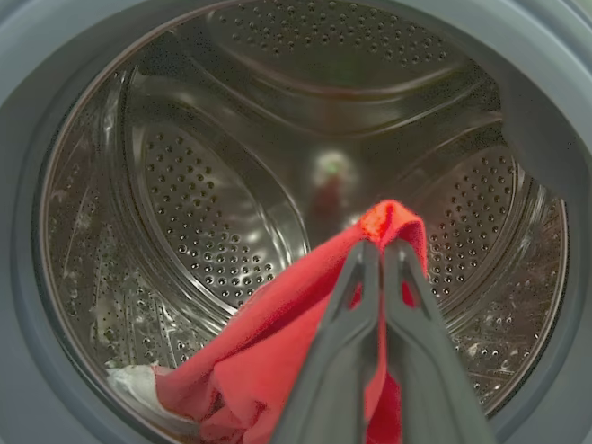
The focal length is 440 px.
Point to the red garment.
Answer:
(245,370)

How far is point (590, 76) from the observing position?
4.55 inches

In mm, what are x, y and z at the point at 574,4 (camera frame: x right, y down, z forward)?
(83, -66, 113)

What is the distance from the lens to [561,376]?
0.189 meters

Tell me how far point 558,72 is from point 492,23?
2.6cm

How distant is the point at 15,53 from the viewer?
15.0 cm

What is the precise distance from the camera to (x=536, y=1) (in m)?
0.113

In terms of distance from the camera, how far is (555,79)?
12.0 cm

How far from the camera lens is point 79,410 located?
276mm

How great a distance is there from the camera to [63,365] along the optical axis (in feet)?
0.910

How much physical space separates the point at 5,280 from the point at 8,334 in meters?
0.027

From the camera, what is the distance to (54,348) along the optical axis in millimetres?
274

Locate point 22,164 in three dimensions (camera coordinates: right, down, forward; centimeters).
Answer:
(-12.8, -2.8, 22.8)
